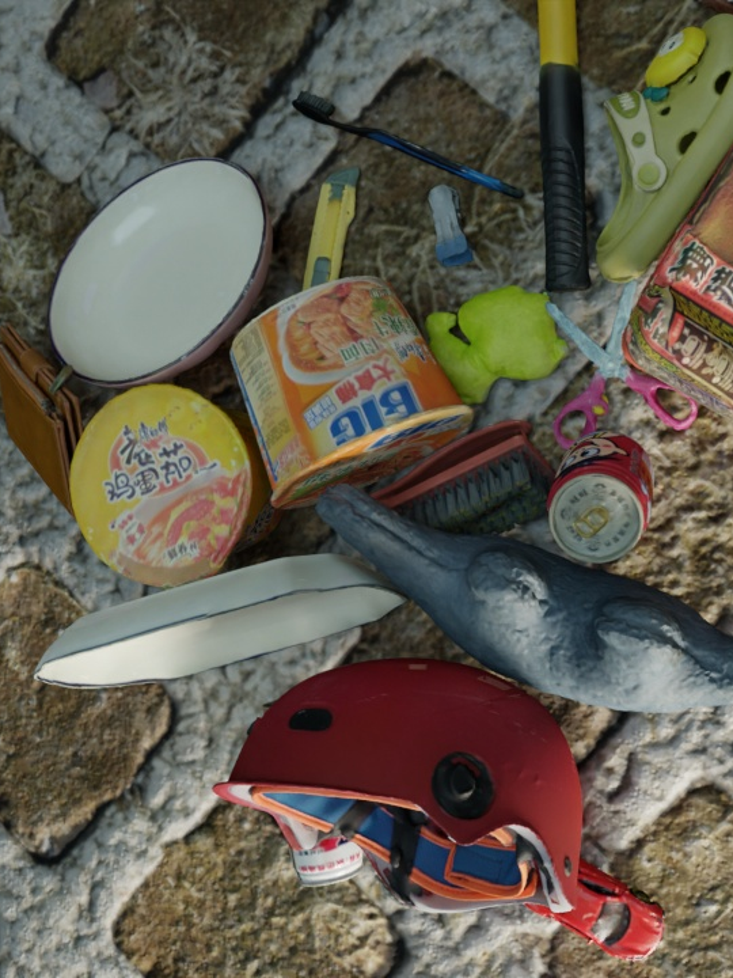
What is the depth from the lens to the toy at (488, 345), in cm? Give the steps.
Edges: (440, 365), (552, 319)
Physical span across the view ~ 8.5 cm
Span in pixels = sqrt((552 - 440)**2 + (365 - 319)**2) = 121 px
Focal length ~ 1250 px
Distance = focal length * physical span / span in pixels = 1250 * 8.5 / 121 = 87.8 cm
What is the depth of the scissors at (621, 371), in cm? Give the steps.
Edges: (643, 277), (668, 428)
Physical span across the view ~ 10.3 cm
Span in pixels = sqrt((668 - 643)**2 + (428 - 277)**2) = 153 px
Distance = focal length * physical span / span in pixels = 1250 * 10.3 / 153 = 84.2 cm
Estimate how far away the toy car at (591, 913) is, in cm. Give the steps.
Edges: (526, 907), (664, 930)
Physical span across the view ~ 9.8 cm
Span in pixels = sqrt((664 - 526)**2 + (930 - 907)**2) = 140 px
Distance = focal length * physical span / span in pixels = 1250 * 9.8 / 140 = 87.5 cm
